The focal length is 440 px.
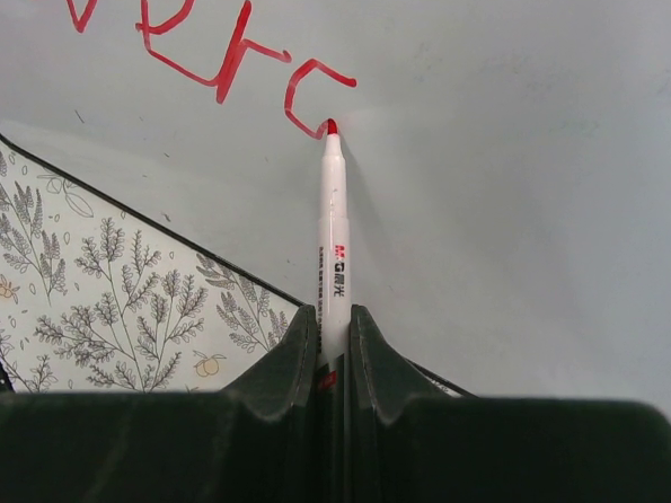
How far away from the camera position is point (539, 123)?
0.12 meters

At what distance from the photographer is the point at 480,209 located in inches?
5.71

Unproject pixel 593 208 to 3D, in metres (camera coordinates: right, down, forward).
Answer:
(0.074, -0.012, 0.125)

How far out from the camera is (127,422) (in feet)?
0.10

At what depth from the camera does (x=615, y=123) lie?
10.5 centimetres

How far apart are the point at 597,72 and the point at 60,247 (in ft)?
0.91

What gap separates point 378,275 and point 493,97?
0.10 metres

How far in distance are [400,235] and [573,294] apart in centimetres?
6.5

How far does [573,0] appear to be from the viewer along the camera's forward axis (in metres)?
0.09

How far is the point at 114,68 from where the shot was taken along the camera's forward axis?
17.0 cm

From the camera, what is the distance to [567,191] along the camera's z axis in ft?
0.41

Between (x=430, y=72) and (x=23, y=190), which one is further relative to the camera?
(x=23, y=190)

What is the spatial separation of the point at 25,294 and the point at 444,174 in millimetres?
257

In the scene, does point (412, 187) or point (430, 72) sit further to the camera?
point (412, 187)

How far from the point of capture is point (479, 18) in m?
0.10

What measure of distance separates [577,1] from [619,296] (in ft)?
0.32

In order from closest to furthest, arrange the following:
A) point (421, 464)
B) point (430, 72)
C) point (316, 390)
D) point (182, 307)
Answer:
point (421, 464) → point (316, 390) → point (430, 72) → point (182, 307)

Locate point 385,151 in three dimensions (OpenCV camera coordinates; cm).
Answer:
(1.6, -3.2, 14.4)

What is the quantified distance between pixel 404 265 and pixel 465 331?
0.04 m

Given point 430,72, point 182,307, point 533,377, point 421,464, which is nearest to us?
point 421,464

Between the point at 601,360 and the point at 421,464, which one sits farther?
the point at 601,360

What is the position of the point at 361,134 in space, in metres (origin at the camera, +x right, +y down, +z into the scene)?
(0.008, -0.037, 0.142)

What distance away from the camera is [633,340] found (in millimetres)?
157
